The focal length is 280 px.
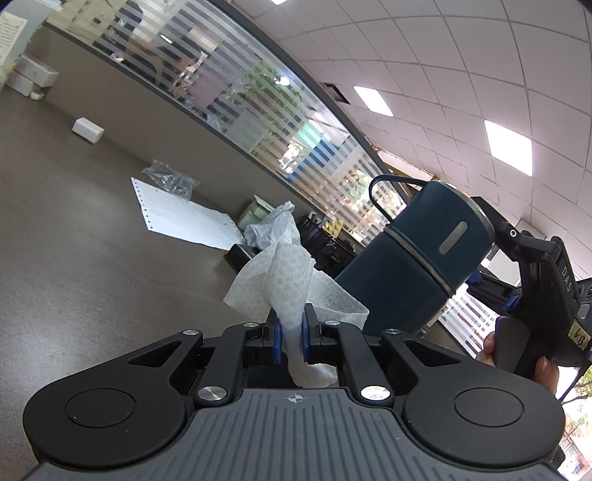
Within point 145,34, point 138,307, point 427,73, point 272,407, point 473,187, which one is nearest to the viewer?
point 272,407

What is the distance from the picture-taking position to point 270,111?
0.508 meters

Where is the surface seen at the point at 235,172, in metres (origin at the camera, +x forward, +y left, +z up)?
(0.547, 0.124, 0.155)

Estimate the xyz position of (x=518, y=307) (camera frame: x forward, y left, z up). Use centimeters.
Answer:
(16.0, -17.5, -4.7)

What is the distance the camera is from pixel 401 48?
2009mm

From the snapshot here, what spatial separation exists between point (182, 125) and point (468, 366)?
53.4 cm

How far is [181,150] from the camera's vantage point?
0.475m

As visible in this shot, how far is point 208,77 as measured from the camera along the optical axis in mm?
424

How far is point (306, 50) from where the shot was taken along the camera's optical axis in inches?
137.37

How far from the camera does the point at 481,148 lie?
2428mm

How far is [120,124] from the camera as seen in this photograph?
1.286 feet

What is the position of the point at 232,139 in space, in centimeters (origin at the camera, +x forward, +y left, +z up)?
(51.2, 12.5, 21.6)

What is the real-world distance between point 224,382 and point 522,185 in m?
3.372

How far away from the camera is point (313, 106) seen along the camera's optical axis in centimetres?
53.4

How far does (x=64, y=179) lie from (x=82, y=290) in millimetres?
163

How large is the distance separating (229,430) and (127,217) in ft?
1.006

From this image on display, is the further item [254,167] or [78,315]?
[254,167]

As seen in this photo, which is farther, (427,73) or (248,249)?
(427,73)

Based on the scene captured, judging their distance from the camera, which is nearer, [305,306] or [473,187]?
[305,306]

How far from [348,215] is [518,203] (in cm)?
319.7

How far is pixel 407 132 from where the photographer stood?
144.93 inches

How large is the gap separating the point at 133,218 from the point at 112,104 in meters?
0.269

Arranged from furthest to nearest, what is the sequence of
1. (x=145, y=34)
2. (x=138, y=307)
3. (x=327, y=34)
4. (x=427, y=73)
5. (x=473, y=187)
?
1. (x=473, y=187)
2. (x=327, y=34)
3. (x=427, y=73)
4. (x=145, y=34)
5. (x=138, y=307)
